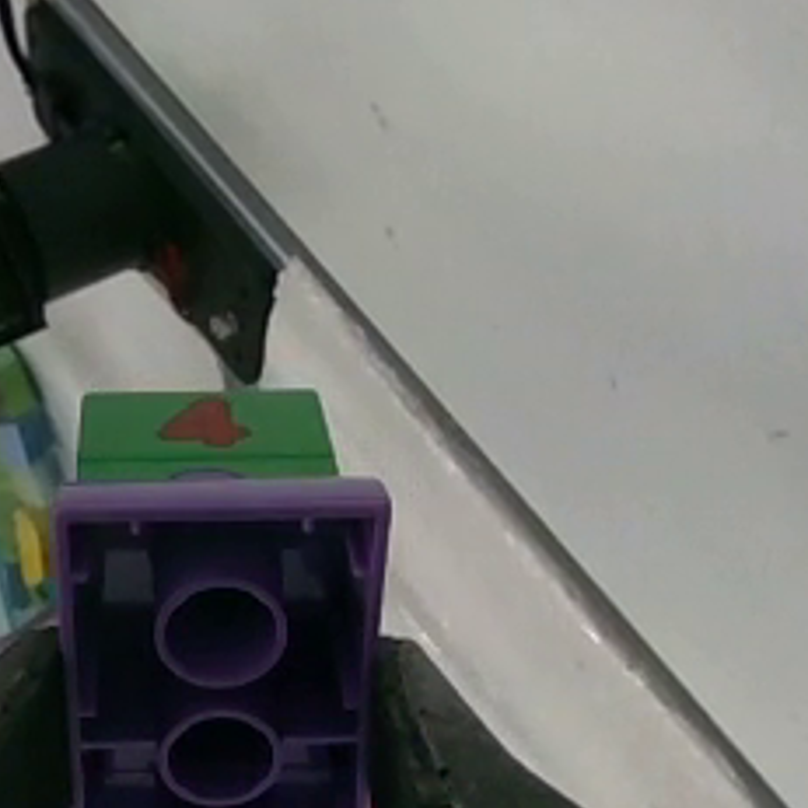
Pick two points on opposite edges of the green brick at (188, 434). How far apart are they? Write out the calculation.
Physical size ≈ 2.6 cm
Endpoints: (81, 437), (326, 432)
Size in pixels = sqrt((326 - 81)^2 + (437 - 432)^2) = 245 px
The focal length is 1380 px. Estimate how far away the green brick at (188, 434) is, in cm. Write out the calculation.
Depth = focal length * physical size / size in pixels = 1380 * 2.6 / 245 = 14.6 cm
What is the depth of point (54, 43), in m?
0.603
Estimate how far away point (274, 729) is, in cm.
13.9
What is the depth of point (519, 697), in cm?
50.6
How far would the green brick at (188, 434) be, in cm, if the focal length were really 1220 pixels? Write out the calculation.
Depth = focal length * physical size / size in pixels = 1220 * 2.6 / 245 = 12.9 cm
